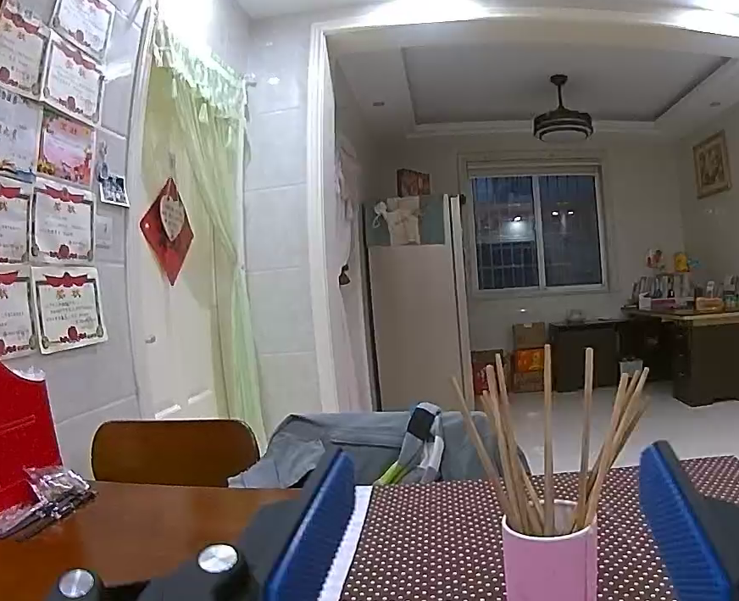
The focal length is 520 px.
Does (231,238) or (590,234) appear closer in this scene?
(231,238)

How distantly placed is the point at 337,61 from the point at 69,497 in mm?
3103

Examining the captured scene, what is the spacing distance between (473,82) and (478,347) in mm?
2455

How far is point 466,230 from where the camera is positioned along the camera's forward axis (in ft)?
16.168

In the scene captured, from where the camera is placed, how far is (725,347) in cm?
312.9

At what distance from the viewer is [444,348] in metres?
3.842

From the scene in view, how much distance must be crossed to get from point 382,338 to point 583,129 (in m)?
2.196

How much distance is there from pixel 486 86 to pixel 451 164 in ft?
3.582

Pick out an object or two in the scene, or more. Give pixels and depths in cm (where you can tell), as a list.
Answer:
- window [539, 233]
- chopsticks [547, 441]
- desk [694, 339]: 318.0 cm
- pink cup [550, 581]
- chair [177, 451]: 103.0 cm
- fridge [416, 309]: 388.4 cm

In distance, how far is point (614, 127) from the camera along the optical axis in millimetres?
4466

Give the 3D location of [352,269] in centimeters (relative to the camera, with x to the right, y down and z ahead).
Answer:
(-11.7, -20.6, 344.9)

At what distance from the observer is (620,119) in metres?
4.391

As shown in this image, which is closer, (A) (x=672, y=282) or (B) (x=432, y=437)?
(B) (x=432, y=437)

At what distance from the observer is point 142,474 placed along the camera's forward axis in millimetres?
1018

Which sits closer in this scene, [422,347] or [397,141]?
[422,347]

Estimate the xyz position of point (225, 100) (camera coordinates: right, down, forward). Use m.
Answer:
(-0.714, -0.924, 2.276)

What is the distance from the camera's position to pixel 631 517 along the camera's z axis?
1.795 feet

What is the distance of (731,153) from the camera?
340.2cm
